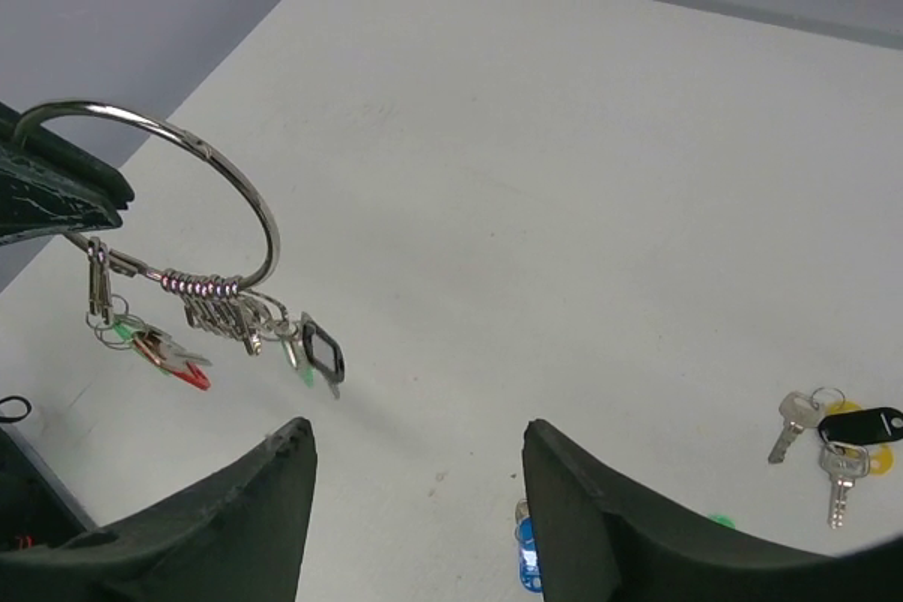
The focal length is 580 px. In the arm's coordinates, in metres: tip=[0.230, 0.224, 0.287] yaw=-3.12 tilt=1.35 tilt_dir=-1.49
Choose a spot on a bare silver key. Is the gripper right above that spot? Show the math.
Bare silver key: at (845, 463)
Going straight down, the gripper lands at: (534, 567)
Error right in the image ≈ 0.196 m
Error up in the image ≈ 0.053 m
Image right, in the arm's axes = (cos(yaw), sin(yaw)) = (cos(-3.12), sin(-3.12)) = (-1.000, -0.022)
Image up, in the arm's axes = (-sin(yaw), cos(yaw)) = (0.022, -1.000)
Move = error right × image right + error up × image up = 0.196 × (-1.000, -0.022) + 0.053 × (0.022, -1.000) = (-0.195, -0.057) m
Goal = tip + move = (0.230, 0.224) + (-0.195, -0.057) = (0.035, 0.167) m
Length of the move = √((-0.195)² + (-0.057)²) = 0.203 m
Lined up (within 0.02 m)? 0.203 ≥ 0.02, so no
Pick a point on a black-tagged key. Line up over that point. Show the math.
Black-tagged key: at (864, 427)
Going straight down, the gripper lands at: (534, 567)
Error right in the image ≈ 0.212 m
Error up in the image ≈ 0.073 m
Image right, in the arm's axes = (cos(yaw), sin(yaw)) = (cos(-3.12), sin(-3.12)) = (-1.000, -0.022)
Image up, in the arm's axes = (-sin(yaw), cos(yaw)) = (0.022, -1.000)
Move = error right × image right + error up × image up = 0.212 × (-1.000, -0.022) + 0.073 × (0.022, -1.000) = (-0.210, -0.078) m
Goal = tip + move = (0.230, 0.224) + (-0.210, -0.078) = (0.020, 0.146) m
Length of the move = √((-0.210)² + (-0.078)²) = 0.224 m
Already lined up (within 0.02 m)? 0.224 ≥ 0.02, so no
